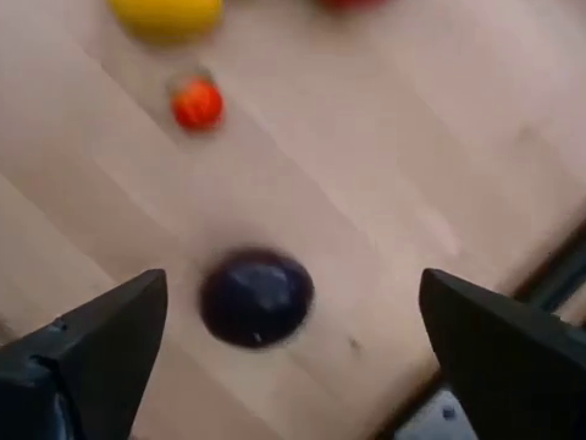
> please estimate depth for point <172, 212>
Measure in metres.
Close to 0.265 metres.
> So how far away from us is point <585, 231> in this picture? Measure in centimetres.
31.8 centimetres, roughly.
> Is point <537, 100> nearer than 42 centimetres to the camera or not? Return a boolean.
True
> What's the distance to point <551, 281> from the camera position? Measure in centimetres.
Roughly 30.9 centimetres from the viewpoint.
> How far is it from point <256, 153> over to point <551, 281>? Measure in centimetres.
That's roughly 23.6 centimetres.
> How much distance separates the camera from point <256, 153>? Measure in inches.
Roughly 10.8 inches from the viewpoint.
